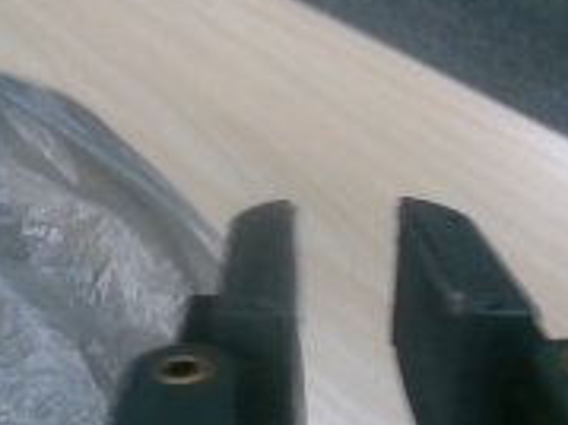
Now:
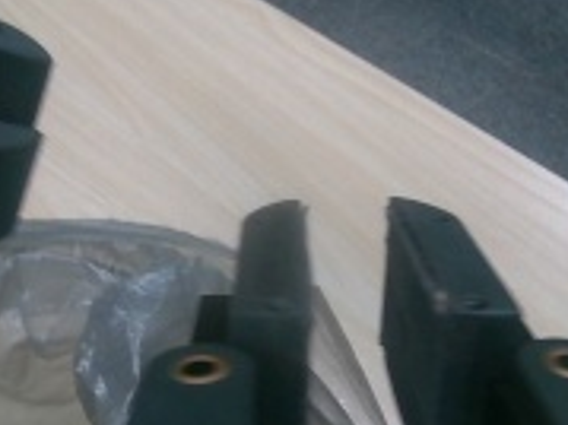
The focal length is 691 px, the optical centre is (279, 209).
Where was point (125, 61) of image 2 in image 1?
[41, 5]
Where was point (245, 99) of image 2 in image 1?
[160, 33]
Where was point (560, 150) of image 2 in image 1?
[506, 100]
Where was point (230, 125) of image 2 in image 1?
[145, 57]
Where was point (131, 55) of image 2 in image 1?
out of view
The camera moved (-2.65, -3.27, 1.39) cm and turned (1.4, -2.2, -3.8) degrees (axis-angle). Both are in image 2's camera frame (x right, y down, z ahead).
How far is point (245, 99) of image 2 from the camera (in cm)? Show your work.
Same point in image 1: (160, 33)
Lens distortion: small
Corrected for the turn = (160, 33) rotated by (-1.4, 2.2, 3.8) degrees = (199, 45)
Shift in y = 45 - 99 = -54 px
Pixels from centre = 45 - 209 = -164 px
Depth = (focal length * move down - pixels from centre * move ahead) / shift = (691 * (-3.27) - (-164) * 1.39) / (-54) = (-2259.57 - (-227.96)) / (-54) = -2031.61 / (-54) = 37.6 cm
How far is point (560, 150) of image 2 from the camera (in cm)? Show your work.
Same point in image 1: (506, 100)
Lens distortion: small
Corrected for the turn = (506, 100) rotated by (-1.4, 2.2, 3.8) degrees = (541, 132)
Shift in x = 541 - 560 = -19 px
Pixels from centre = 541 - 279 = 262 px
Depth = (focal length * move right - pixels from centre * move ahead) / shift = (691 * (-2.65) - 262 * 1.39) / (-19) = (-1831.15 - 364.18) / (-19) = -2195.33 / (-19) = 115.5 cm
